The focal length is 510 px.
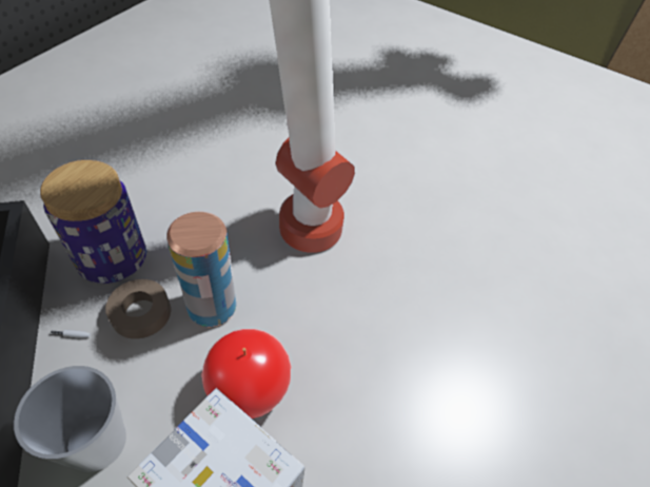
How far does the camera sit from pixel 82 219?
48.7 cm

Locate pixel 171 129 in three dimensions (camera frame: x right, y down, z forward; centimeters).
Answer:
(-22.4, -16.6, 74.2)

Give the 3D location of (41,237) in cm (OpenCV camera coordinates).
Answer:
(-32.1, -0.6, 57.7)

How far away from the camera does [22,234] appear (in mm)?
525

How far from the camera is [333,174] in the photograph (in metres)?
0.529

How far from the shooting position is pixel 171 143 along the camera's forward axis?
72.2cm

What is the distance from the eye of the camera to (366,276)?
1.972 ft

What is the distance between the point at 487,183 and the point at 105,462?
57.3cm

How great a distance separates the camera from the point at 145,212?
64.0 cm

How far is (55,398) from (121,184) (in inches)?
8.46

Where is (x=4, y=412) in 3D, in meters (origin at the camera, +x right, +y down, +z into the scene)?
(-0.274, 0.145, 0.434)

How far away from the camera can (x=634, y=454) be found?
48.9cm

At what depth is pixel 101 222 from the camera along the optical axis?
1.627ft

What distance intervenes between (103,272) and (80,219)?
0.083 metres

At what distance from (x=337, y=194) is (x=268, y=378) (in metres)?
0.219

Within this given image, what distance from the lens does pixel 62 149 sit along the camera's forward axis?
0.701 meters
